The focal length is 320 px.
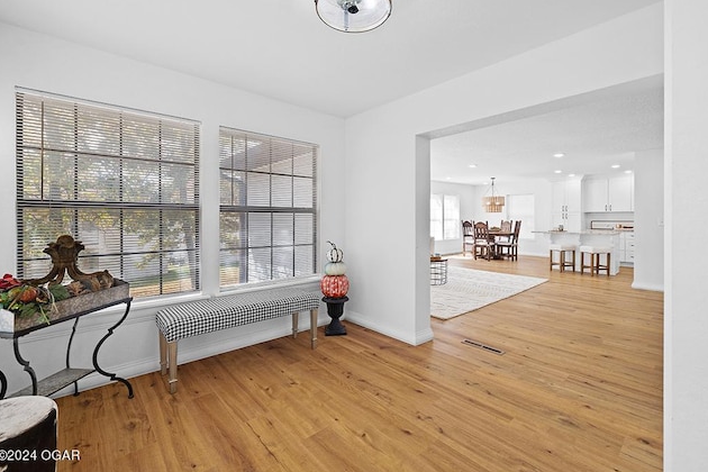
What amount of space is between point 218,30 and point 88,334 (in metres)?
2.42

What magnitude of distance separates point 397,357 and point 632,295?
15.5 ft

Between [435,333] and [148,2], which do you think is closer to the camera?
[148,2]

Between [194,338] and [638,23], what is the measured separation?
4.01 metres

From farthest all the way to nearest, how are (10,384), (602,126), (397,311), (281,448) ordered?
(602,126) > (397,311) > (10,384) > (281,448)

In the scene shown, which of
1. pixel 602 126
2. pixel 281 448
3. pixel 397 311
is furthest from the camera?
pixel 602 126

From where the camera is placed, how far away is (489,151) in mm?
5952

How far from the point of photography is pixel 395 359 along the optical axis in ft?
9.77

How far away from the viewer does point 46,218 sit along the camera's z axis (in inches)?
91.1

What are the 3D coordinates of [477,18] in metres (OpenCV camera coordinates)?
(0.78, -1.38, 2.04)

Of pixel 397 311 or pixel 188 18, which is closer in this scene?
pixel 188 18

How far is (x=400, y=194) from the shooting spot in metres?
3.43

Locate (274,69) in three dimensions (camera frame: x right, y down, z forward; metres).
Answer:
(-0.67, -1.42, 2.74)

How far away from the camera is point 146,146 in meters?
2.72

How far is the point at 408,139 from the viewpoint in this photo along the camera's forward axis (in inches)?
131

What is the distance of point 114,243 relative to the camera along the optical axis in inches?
102

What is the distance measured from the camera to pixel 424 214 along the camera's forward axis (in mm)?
3393

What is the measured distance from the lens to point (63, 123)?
2374mm

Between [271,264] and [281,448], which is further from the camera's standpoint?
[271,264]

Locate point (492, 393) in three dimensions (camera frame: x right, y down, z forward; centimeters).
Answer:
(103, 117, 239)

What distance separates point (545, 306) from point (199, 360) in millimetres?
4568

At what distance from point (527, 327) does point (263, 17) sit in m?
4.02

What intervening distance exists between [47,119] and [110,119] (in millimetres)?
375
